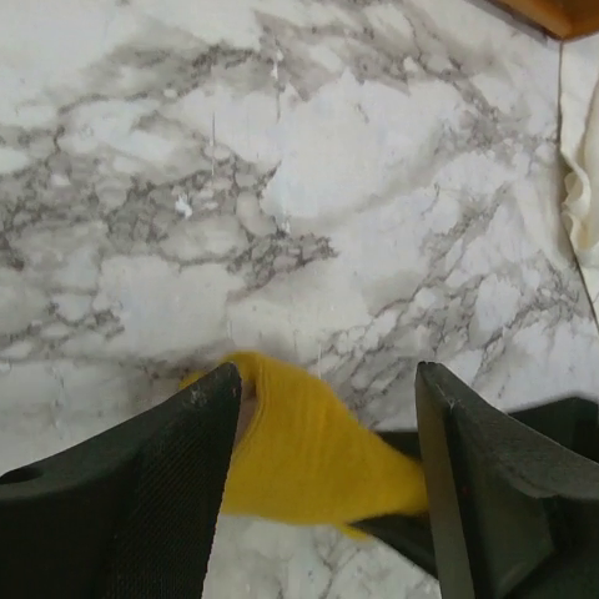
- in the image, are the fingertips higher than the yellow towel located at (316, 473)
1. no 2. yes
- 2.
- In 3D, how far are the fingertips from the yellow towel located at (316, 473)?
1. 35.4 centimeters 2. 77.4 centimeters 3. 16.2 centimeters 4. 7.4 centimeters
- 4.
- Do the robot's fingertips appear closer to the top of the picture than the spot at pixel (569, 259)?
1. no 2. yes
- 1.
